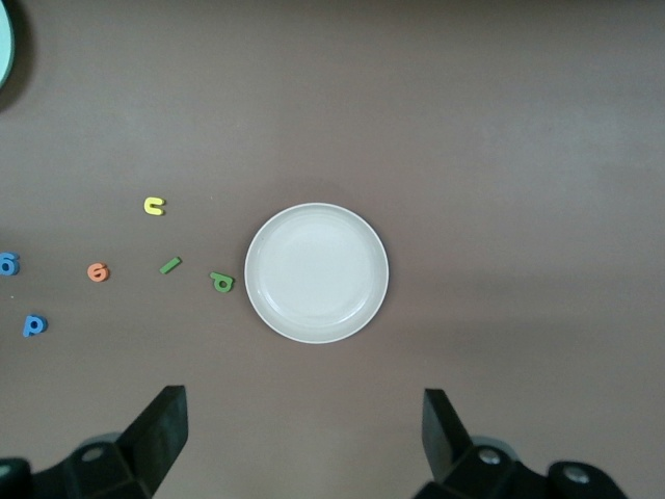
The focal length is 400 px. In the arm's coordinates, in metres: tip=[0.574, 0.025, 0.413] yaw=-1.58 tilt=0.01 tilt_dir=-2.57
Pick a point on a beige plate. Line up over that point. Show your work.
Beige plate: at (316, 272)
Where the gripper would land: (323, 257)
Offset right in the picture ≈ -0.010 m
Offset up in the picture ≈ -0.022 m
Picture right, in the arm's axes = (cos(yaw), sin(yaw)) = (cos(-1.58), sin(-1.58)) = (-0.009, -1.000)
Picture up, in the arm's axes = (-sin(yaw), cos(yaw)) = (1.000, -0.009)
Move = offset right × picture right + offset up × picture up = -0.010 × (-0.009, -1.000) + (-0.022) × (1.000, -0.009) = (-0.022, 0.010) m
Target = tip + move = (0.574, 0.025) + (-0.022, 0.010) = (0.552, 0.035) m
Length of the move = √((-0.022)² + 0.010²) = 0.024 m
Lined up before the move (within 0.02 m)? 0.024 ≥ 0.02, so no
